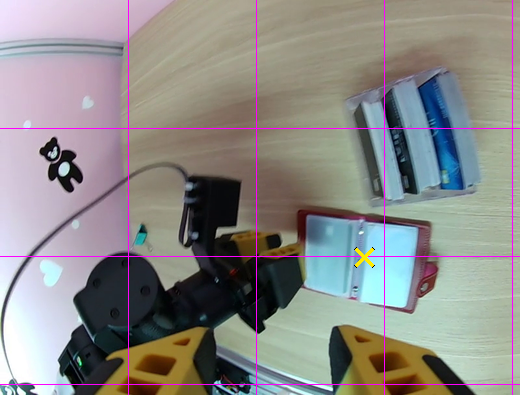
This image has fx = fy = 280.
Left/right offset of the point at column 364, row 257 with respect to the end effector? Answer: 10.3 cm right
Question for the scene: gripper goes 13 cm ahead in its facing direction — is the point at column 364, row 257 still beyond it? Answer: yes
